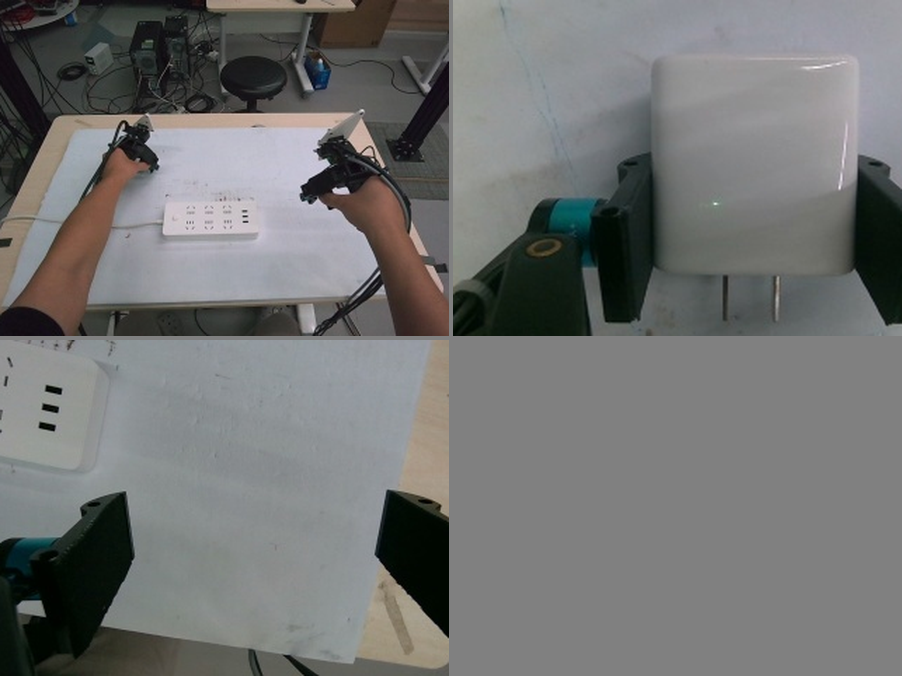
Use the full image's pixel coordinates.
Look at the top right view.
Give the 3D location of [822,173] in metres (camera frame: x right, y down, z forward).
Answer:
(0.031, 0.001, 0.075)

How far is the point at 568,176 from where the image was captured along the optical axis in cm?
11.4

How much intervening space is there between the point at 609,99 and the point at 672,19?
0.03 meters

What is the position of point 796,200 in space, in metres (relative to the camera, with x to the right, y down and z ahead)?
(0.025, 0.007, 0.076)

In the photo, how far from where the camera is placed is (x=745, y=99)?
0.08 metres

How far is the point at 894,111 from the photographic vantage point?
9.9 cm

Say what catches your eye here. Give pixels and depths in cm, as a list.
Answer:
- white charger (752, 166): 7.7 cm

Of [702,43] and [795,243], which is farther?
[702,43]

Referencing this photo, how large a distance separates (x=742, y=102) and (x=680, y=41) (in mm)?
40

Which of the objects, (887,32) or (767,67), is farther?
(887,32)

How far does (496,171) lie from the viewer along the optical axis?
0.385 feet

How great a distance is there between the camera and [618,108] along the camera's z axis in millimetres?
111

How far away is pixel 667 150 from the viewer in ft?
0.26

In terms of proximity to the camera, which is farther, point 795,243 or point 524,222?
point 524,222

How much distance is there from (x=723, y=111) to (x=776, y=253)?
1.28 inches

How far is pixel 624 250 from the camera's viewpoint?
0.228 feet

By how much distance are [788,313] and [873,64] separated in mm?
76

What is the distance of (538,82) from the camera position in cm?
11.4
